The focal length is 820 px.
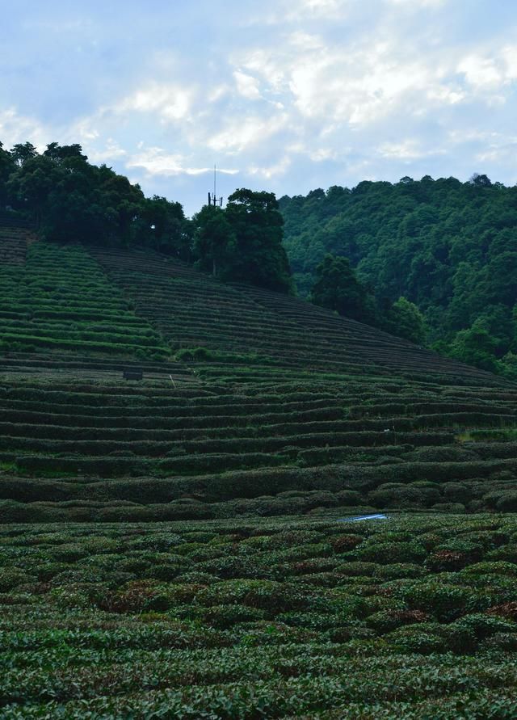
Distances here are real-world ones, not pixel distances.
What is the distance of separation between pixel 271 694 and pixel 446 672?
10.4ft

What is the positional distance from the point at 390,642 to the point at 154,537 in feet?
45.5

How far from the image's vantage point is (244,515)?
38.4 meters

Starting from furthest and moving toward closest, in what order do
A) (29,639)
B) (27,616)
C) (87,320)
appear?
(87,320) → (27,616) → (29,639)

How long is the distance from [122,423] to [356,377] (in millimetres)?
26080

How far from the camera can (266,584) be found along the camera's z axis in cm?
2100

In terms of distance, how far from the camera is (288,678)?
13.2 meters

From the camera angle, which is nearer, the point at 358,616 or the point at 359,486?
the point at 358,616

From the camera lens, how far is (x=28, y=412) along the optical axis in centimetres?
5091

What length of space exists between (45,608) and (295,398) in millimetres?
40470

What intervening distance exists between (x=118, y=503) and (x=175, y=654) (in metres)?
25.1

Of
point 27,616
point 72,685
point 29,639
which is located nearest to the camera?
point 72,685

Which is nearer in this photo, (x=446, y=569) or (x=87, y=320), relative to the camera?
(x=446, y=569)

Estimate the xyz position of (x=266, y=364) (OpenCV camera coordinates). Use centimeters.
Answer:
(69, 44, 7412)

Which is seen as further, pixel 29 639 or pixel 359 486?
pixel 359 486

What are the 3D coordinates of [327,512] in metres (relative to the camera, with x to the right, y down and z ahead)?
(3.17, 7.00, 37.56)

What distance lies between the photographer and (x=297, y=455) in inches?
1902

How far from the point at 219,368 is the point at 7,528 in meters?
37.3

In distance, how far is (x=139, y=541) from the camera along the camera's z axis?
94.1ft

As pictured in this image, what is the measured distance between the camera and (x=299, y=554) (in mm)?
25484

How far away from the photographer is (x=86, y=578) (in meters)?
23.5

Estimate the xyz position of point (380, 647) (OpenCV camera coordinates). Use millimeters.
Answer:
(2431, 5713, 16266)

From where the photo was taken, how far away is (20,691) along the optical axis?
1227cm
